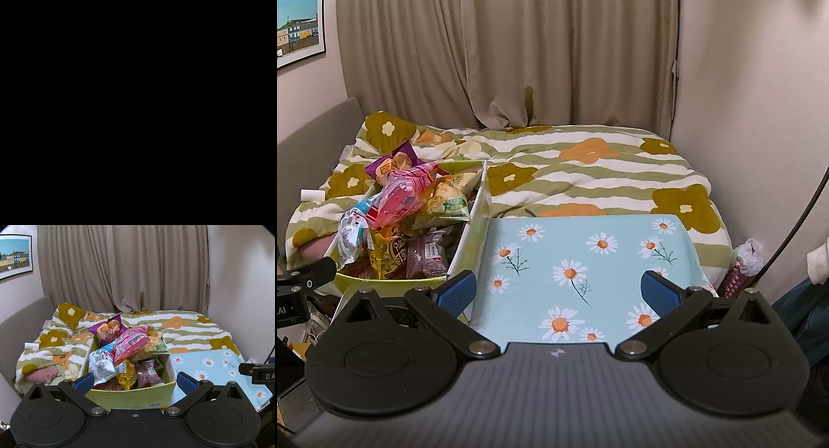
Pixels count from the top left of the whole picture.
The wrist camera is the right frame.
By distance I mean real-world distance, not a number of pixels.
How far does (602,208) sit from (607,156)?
36.0 centimetres

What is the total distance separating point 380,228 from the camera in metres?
0.327

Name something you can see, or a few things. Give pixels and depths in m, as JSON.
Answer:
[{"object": "bed", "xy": [587, 172], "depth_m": 1.039}, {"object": "daisy-print board", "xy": [587, 262], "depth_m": 0.457}]

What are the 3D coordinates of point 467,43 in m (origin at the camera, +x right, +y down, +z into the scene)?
(-0.477, -0.924, 1.106)

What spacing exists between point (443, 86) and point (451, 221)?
1.363 metres

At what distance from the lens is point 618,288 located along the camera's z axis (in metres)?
0.410

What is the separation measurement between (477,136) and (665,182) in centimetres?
94.6

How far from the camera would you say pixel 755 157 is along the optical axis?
0.782 m

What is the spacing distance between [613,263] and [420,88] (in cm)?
157.8

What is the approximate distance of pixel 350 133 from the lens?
1.178 metres

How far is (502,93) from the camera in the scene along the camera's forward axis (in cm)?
135.8

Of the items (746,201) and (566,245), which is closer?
(566,245)

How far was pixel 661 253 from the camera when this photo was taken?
465 millimetres

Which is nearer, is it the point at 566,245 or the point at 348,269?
the point at 348,269

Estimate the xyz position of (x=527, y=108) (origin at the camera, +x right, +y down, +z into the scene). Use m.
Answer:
(-0.175, -0.635, 1.445)

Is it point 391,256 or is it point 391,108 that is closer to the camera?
point 391,256

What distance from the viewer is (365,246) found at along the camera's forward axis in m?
0.283

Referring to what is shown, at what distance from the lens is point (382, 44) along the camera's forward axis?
106.5cm
